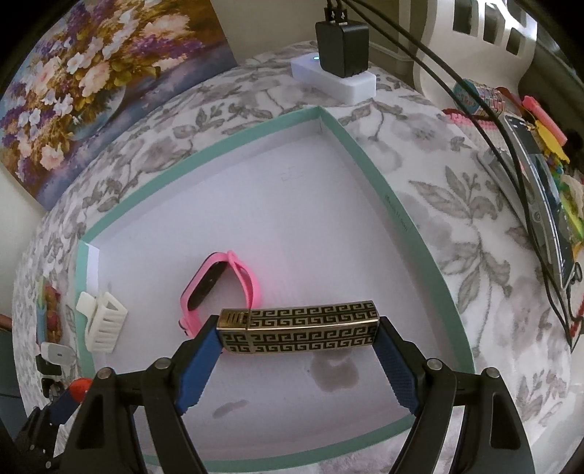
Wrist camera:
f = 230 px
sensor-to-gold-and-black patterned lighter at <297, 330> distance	10 cm
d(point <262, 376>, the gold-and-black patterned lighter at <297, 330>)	5 cm
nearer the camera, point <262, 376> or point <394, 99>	point <262, 376>
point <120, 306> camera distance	16 cm
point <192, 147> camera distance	21 cm
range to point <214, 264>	13 cm
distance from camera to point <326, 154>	17 cm
